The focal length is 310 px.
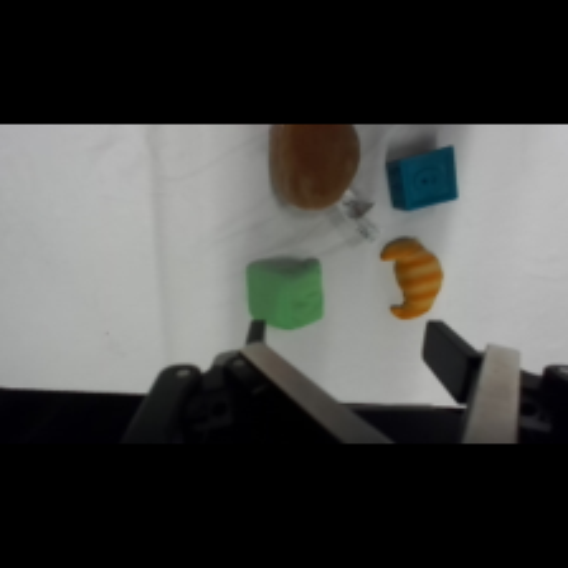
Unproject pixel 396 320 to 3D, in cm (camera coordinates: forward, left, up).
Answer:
(43.3, -15.8, -4.7)

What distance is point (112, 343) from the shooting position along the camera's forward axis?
449mm

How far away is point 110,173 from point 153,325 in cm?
20.7

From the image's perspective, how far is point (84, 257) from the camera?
409 mm

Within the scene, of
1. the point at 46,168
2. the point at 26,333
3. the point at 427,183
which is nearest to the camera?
the point at 427,183

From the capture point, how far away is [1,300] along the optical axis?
0.430 metres

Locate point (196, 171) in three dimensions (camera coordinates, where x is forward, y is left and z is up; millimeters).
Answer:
(374, 108, 143)

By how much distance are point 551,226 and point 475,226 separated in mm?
96

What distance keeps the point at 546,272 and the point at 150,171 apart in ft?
1.729

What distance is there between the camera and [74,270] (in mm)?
415

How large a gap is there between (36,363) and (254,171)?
0.432 meters

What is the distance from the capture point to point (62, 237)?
1.316 feet

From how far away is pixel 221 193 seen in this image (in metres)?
0.382

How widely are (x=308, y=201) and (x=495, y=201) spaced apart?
0.249m

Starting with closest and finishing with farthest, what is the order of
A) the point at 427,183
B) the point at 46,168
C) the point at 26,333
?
the point at 427,183 < the point at 46,168 < the point at 26,333

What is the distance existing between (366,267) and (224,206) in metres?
0.201

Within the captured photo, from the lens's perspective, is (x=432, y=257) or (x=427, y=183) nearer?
(x=427, y=183)

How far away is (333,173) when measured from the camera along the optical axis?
0.978ft

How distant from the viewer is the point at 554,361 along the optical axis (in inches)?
17.61

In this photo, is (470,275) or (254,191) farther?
(470,275)

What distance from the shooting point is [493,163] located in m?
0.368

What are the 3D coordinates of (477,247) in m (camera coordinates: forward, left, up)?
(0.399, -0.251, 0.053)

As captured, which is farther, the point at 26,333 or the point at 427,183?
the point at 26,333
